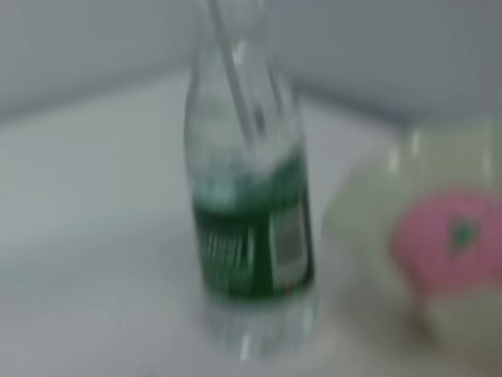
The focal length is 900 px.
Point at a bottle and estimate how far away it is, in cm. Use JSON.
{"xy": [248, 187], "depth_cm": 42.6}
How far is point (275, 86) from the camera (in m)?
0.42
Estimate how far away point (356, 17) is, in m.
0.73
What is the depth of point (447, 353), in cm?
43.8
